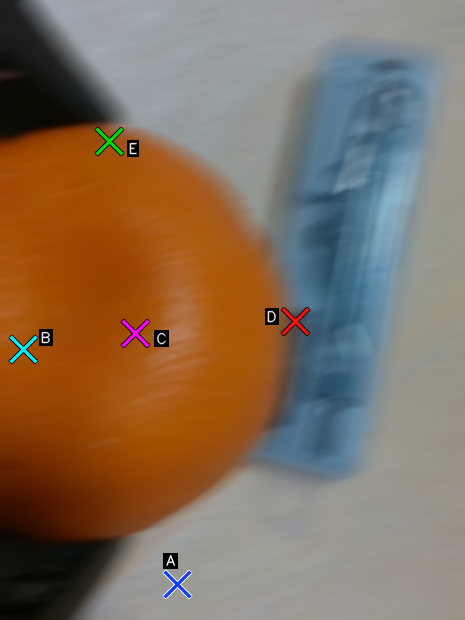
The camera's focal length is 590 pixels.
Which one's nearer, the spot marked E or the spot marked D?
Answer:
spot marked E
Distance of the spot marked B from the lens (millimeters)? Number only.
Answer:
76
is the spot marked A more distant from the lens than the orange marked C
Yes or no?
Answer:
Yes.
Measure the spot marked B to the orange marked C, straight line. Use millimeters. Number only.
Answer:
14
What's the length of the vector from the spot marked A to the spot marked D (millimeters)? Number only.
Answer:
89
